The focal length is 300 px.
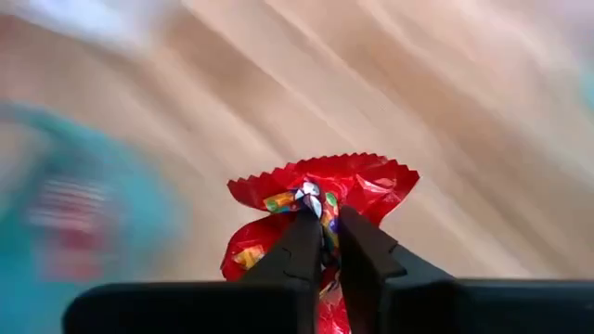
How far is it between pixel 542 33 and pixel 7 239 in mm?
480

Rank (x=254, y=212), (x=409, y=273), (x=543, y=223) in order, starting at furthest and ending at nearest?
(x=254, y=212)
(x=543, y=223)
(x=409, y=273)

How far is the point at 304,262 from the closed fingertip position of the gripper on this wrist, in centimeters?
4.5

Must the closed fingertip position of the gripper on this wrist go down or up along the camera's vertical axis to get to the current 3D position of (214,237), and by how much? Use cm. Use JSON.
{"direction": "down", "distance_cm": 3.8}

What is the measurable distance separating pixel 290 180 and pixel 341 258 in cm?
3.1

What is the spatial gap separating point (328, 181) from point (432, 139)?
130mm

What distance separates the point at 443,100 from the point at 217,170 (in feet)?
0.581

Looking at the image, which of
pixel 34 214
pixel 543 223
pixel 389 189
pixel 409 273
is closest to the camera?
pixel 409 273

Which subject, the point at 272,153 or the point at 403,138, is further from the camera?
the point at 272,153

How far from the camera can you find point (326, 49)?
0.758ft

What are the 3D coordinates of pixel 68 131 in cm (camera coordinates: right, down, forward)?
(-23.0, -3.5, 29.2)

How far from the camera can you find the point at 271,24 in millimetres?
245

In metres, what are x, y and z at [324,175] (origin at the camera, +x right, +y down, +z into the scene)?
(0.008, 0.003, 0.106)

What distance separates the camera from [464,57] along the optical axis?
0.670ft

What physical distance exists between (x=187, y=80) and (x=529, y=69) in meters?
0.257

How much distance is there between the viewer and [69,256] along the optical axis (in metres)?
0.274

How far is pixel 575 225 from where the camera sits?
0.588 feet

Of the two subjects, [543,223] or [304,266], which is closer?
[304,266]

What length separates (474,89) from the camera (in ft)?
0.659

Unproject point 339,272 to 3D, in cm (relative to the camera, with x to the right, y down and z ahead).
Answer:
(1.1, 3.3, 9.4)

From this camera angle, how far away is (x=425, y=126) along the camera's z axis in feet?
0.680

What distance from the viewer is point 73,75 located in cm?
29.7

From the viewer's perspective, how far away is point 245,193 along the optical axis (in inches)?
4.28

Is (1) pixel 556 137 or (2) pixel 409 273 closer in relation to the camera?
(2) pixel 409 273

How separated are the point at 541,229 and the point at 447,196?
5.6 cm

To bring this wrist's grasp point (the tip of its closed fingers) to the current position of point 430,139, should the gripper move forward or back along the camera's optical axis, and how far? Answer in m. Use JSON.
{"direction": "forward", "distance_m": 0.096}

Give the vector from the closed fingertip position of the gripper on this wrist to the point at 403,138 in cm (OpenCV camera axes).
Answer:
(6.0, -3.8, 10.1)
